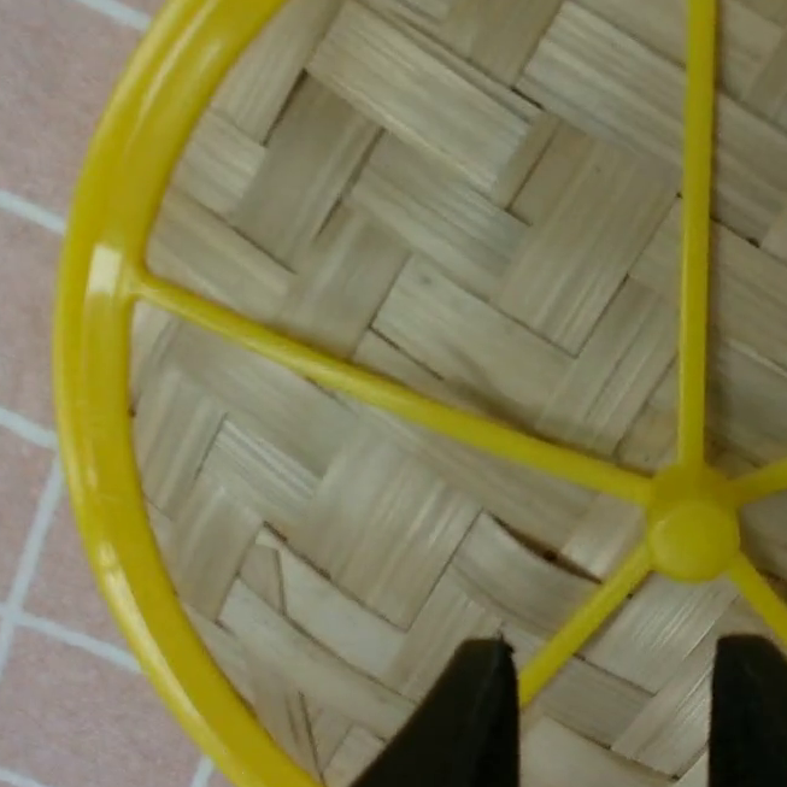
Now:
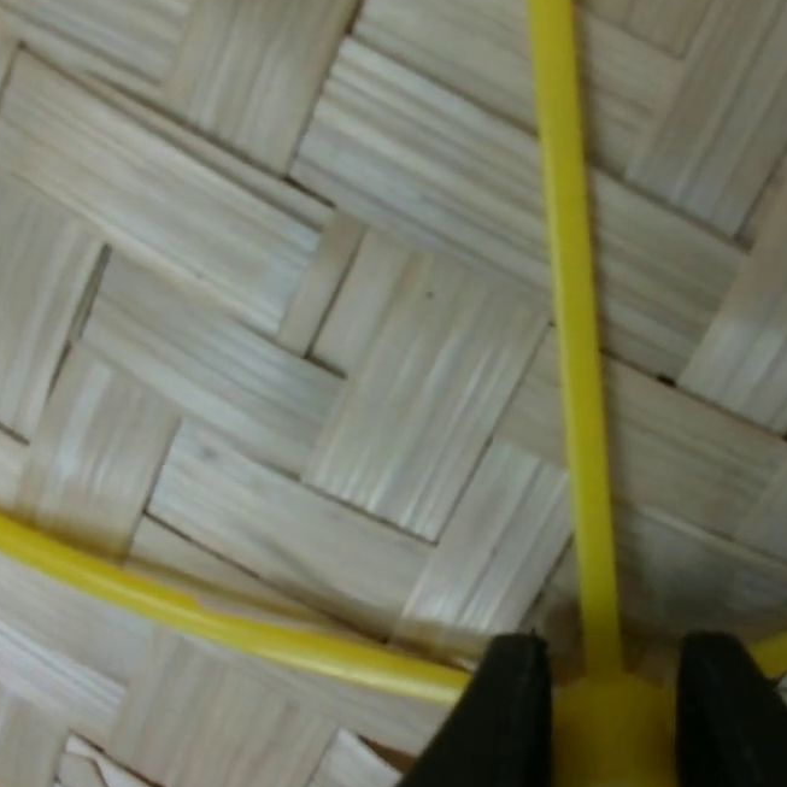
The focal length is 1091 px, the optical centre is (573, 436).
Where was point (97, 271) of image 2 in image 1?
[370, 146]
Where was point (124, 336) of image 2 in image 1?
[380, 193]
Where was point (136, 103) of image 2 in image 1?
[421, 35]
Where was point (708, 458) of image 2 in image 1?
[777, 304]
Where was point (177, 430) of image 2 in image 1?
[405, 263]
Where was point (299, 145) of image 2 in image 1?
[525, 66]
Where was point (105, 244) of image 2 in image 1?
[381, 127]
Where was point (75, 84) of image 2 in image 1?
[382, 21]
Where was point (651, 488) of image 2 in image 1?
[735, 324]
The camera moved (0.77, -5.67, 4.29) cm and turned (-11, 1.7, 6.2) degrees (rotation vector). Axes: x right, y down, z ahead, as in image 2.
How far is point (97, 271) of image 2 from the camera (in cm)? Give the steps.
In image 1: (370, 146)
Lens distortion: small
Corrected for the turn = (370, 146) rotated by (11, -1.7, -6.2) degrees = (276, -68)
Disparity in y = -68 - 271 = -339 px
Pixels from centre = -68 - 436 = -504 px
Depth = (focal length × move down - pixels from centre × move ahead) / disparity = (1091 × (-5.67) - (-504) × 4.29) / (-339) = (-6185.97 - (-2162.16)) / (-339) = -4023.81 / (-339) = 11.9 cm
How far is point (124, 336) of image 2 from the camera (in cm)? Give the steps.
In image 1: (380, 193)
Lens distortion: small
Corrected for the turn = (380, 193) rotated by (11, -1.7, -6.2) degrees = (294, -15)
Disparity in y = -15 - 336 = -351 px
Pixels from centre = -15 - 436 = -451 px
Depth = (focal length × move down - pixels from centre × move ahead) / disparity = (1091 × (-5.67) - (-451) × 4.29) / (-351) = (-6185.97 - (-1934.79)) / (-351) = -4251.18 / (-351) = 12.1 cm
